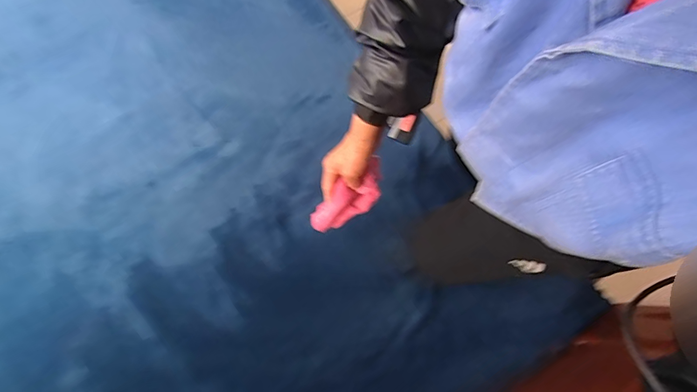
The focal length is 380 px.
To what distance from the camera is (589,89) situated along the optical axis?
0.228 m

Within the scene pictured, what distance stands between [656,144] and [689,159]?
0.065ft

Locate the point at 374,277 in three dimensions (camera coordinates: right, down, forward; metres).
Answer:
(0.054, 0.171, 0.787)

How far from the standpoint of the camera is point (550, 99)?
255 millimetres

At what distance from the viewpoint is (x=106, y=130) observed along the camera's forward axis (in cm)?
88.4

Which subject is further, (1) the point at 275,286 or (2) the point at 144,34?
(2) the point at 144,34

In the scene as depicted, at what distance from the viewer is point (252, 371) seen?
0.727 m

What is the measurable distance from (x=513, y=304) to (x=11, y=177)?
1.110 meters

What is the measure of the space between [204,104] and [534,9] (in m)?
0.806

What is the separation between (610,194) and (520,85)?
0.311 feet

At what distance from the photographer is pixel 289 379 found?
0.723 metres

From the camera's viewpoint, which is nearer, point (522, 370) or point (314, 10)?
point (522, 370)

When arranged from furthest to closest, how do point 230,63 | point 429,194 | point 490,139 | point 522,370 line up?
point 230,63 > point 429,194 > point 522,370 > point 490,139

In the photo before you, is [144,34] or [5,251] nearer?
[5,251]

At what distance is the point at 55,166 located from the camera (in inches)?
33.11

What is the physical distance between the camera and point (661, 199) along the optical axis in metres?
0.213

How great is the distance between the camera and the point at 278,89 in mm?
917

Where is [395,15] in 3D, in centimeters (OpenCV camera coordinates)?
(5.2, -19.8, 41.2)

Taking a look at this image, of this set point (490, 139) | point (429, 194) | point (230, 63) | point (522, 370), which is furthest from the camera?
point (230, 63)

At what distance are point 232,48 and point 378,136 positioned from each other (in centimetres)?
59.5

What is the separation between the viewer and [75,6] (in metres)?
0.989

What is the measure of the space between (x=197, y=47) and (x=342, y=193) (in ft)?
2.051

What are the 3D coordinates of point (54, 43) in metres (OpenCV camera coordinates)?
(-0.744, -0.386, 0.950)
